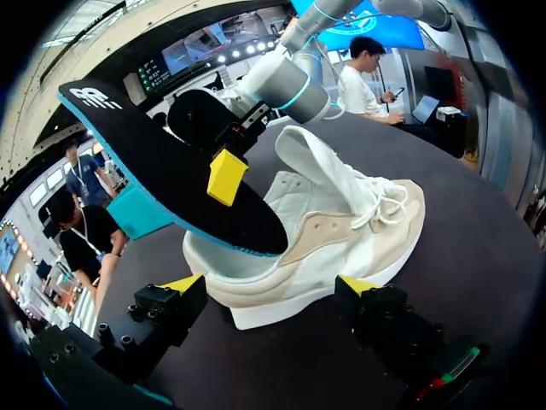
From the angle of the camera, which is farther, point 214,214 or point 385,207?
point 385,207

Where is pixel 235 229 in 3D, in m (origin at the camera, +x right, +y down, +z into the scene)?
(-0.024, 0.014, 0.121)

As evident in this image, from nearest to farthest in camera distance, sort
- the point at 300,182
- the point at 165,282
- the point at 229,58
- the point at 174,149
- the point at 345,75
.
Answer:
the point at 174,149 < the point at 300,182 < the point at 165,282 < the point at 345,75 < the point at 229,58

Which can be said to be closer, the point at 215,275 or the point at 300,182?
the point at 215,275

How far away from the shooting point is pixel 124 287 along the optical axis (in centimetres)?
29.4

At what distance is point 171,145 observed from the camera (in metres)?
0.109

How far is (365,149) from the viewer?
39.9 centimetres

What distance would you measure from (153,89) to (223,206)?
7519mm

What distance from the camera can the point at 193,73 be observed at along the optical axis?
15.226ft

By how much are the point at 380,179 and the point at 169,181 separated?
0.176 metres

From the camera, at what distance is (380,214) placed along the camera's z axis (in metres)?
0.141

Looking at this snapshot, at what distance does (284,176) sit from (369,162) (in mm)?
281

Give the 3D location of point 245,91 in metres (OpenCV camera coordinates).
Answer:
(-0.041, -0.186, 0.241)

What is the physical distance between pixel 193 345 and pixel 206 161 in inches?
8.80

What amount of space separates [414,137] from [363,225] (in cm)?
48.3

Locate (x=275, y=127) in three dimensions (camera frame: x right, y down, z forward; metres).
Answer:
(0.026, -0.418, 0.861)

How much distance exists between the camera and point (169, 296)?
6.1 centimetres

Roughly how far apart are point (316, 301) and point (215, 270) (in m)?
0.118

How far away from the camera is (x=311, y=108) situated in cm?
25.2

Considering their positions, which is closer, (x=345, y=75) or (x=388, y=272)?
(x=388, y=272)

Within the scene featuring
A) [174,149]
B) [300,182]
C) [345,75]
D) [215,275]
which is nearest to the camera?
[174,149]

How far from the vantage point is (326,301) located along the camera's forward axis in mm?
174

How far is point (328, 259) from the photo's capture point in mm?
132
